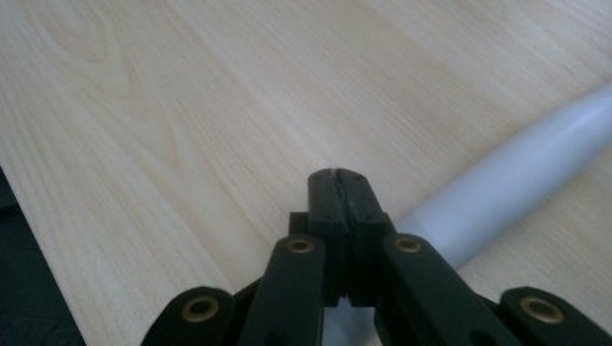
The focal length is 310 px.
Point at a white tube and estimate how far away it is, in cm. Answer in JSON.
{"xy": [482, 203], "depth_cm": 11.7}
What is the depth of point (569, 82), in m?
0.145
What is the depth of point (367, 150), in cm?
13.6
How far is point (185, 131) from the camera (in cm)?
14.2
